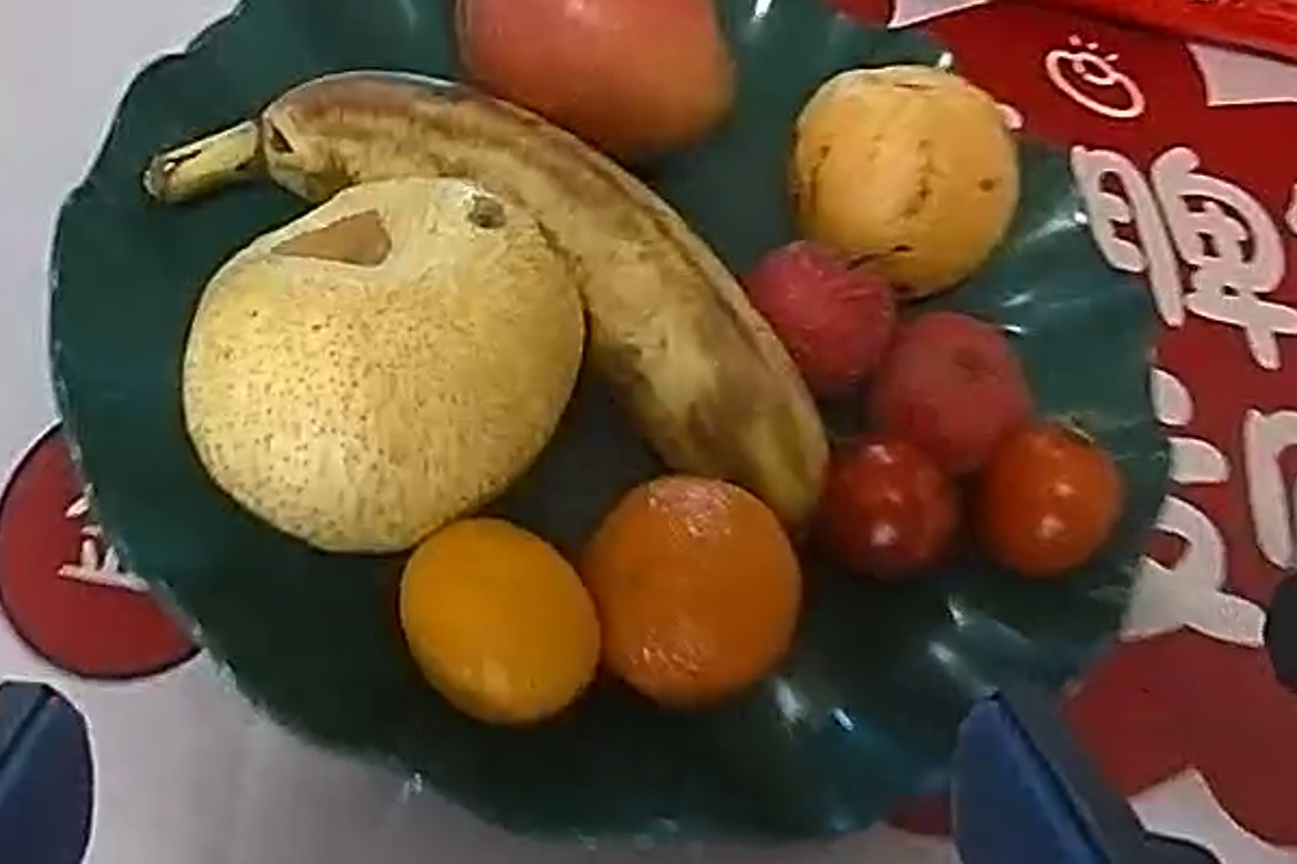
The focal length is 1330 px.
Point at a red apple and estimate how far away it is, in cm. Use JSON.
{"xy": [592, 18], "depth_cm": 27.9}
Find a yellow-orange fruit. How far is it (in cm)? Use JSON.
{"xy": [906, 180], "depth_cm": 27.2}
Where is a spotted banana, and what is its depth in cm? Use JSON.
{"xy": [624, 278], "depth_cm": 25.8}
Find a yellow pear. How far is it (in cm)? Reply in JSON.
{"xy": [375, 364], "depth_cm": 21.5}
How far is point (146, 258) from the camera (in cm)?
27.3
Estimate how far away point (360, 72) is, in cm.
31.9
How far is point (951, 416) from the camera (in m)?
0.261
